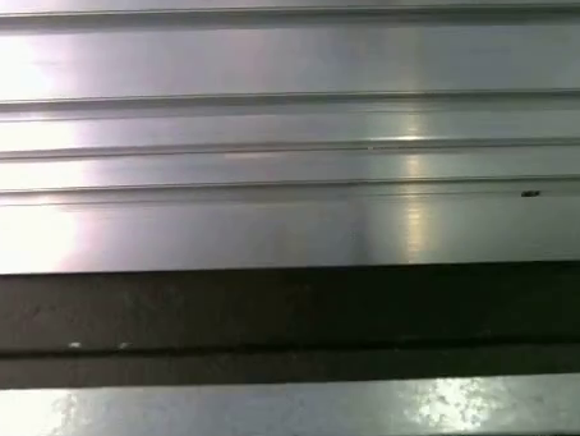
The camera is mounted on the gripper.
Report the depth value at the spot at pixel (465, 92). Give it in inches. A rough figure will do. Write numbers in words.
ten inches

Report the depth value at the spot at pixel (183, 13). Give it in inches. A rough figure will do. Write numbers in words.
nine inches

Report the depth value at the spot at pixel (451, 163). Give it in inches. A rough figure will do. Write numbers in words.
ten inches

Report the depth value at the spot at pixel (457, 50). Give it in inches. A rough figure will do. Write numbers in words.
ten inches

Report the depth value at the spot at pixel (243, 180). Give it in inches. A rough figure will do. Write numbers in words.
nine inches

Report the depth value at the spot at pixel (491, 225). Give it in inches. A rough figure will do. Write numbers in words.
ten inches

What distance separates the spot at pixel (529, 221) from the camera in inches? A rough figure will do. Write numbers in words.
ten inches

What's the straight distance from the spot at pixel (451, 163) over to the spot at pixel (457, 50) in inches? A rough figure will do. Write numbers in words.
two inches

